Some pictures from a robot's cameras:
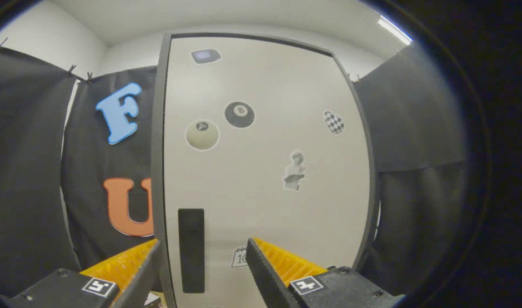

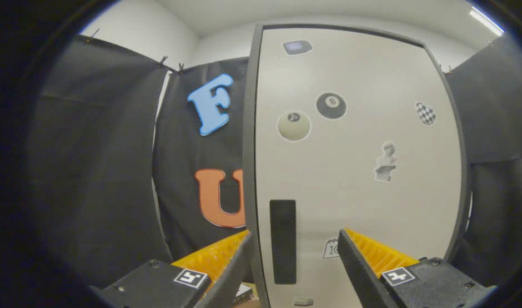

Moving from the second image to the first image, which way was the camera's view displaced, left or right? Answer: Right.
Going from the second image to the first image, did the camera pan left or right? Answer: Right.
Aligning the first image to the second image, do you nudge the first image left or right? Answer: Right.
